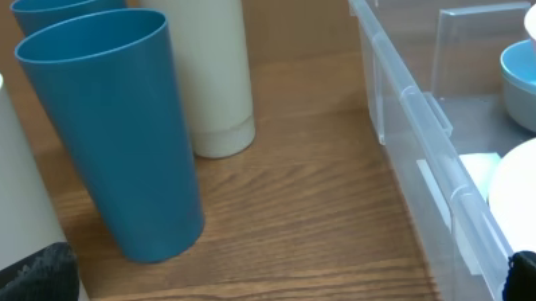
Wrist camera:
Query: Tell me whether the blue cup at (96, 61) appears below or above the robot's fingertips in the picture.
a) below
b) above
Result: b
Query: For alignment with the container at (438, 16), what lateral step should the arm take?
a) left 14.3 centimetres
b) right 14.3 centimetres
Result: b
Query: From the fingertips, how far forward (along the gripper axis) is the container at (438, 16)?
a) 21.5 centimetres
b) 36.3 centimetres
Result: b
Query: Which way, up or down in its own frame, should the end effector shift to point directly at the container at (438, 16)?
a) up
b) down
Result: b
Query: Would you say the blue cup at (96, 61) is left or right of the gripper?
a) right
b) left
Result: b
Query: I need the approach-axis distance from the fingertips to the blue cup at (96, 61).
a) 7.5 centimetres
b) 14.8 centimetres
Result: b
